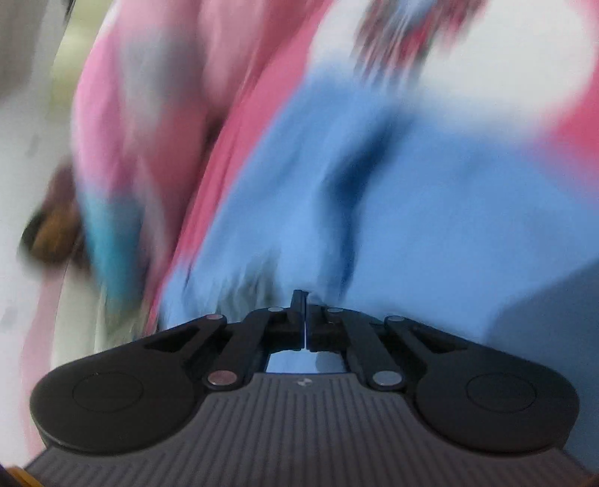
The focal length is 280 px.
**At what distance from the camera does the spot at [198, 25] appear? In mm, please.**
Close to 327 mm.

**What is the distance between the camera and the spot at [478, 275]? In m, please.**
About 0.077 m from the camera.

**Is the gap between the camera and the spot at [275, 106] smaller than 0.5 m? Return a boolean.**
true

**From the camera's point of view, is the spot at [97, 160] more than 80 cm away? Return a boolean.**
false

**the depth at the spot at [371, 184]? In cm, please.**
I'd estimate 12.5 cm.

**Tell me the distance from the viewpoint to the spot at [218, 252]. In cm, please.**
23.0 cm from the camera.

